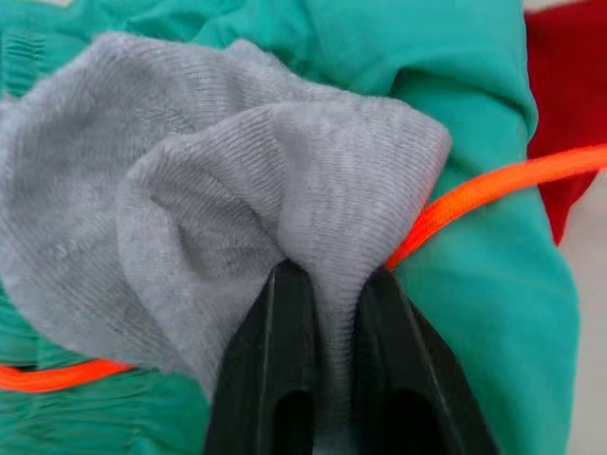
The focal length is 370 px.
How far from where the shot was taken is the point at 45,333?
3.25 inches

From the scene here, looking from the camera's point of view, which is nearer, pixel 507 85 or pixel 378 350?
pixel 378 350

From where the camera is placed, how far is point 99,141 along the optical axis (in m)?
0.092

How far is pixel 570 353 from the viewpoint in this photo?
0.077 meters

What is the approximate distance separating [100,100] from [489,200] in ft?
0.315

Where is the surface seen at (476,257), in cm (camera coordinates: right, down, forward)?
(4.0, 0.7, 8.6)

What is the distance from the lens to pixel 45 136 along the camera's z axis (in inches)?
3.30

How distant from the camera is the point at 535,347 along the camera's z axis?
0.077 meters

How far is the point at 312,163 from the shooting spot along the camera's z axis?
0.081m

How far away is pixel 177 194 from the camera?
87mm

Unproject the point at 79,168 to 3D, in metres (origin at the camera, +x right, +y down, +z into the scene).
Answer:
(-0.055, -0.014, 0.090)

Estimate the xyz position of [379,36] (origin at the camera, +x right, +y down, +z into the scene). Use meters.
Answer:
(0.020, -0.051, 0.099)

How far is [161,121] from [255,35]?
4.5cm

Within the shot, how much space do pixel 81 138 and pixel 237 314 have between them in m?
0.058

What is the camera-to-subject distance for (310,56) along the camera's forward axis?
0.112 metres

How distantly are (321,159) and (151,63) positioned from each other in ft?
0.159

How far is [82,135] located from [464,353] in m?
0.102

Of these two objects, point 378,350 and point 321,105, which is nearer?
point 378,350

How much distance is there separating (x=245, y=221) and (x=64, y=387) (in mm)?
63

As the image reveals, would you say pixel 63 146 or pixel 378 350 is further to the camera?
pixel 63 146

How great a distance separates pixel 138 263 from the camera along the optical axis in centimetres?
7.8
